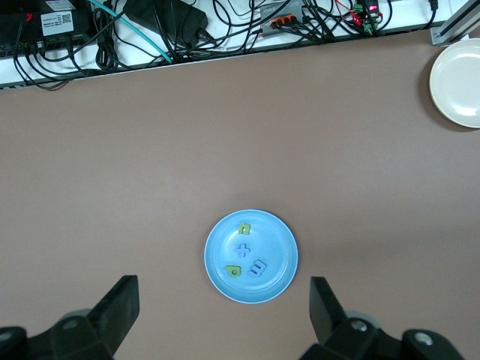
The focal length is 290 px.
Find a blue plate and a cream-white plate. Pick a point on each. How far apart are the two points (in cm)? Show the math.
Blue plate: at (279, 273), depth ≈ 63.1 cm
Cream-white plate: at (458, 70), depth ≈ 65.2 cm
Difference in the image plane ≈ 60.8 cm
Depth difference = 65.2 - 63.1 = 2.1 cm
Distance = √(difference in the image plane² + depth difference²) = √(60.8² + 2.1²) = 60.8 cm
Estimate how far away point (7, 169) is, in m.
0.678
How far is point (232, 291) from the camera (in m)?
0.630
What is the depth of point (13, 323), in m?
0.651
